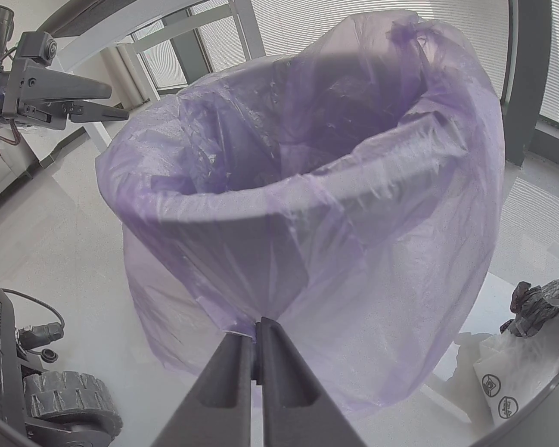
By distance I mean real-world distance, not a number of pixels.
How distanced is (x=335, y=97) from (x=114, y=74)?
254.5cm

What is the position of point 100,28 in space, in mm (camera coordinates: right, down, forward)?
(-261, -290, 192)

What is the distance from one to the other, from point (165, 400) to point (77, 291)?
1.054ft

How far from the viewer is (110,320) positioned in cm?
29.1

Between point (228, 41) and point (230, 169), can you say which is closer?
point (230, 169)

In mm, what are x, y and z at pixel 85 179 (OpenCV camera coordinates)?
(-874, -186, 775)

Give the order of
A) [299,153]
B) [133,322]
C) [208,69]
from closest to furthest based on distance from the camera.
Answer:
[299,153]
[133,322]
[208,69]

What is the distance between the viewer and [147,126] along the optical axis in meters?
0.128

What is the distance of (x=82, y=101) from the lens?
16.7 centimetres

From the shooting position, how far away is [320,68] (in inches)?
6.22

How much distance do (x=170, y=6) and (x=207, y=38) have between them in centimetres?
105.1

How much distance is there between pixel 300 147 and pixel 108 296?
407mm

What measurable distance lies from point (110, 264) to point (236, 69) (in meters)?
0.438

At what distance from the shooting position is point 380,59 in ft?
0.391

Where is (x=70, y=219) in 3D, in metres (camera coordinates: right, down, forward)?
(-0.700, 0.001, 0.559)

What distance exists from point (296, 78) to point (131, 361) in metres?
0.398

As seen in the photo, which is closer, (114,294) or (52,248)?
(114,294)

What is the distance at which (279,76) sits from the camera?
193mm

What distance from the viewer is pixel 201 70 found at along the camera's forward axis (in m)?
1.095

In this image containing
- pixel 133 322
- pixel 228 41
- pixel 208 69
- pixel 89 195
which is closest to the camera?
pixel 133 322

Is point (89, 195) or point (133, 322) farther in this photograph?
point (89, 195)

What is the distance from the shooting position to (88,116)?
0.181 meters

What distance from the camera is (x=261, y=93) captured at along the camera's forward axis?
0.662 ft
